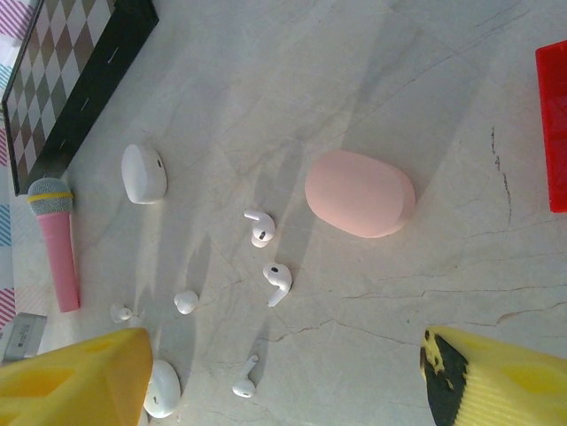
* **sensor-to-pink case near <361, 194> distance:** 7.0 inches
* **3D dist the point at <450, 154> to the pink case near <361, 194>:** 1.9 inches
* **the point at <477, 231> observed depth:** 6.6 inches
* **est. distance the point at <329, 300> to the point at <159, 68>:** 10.9 inches
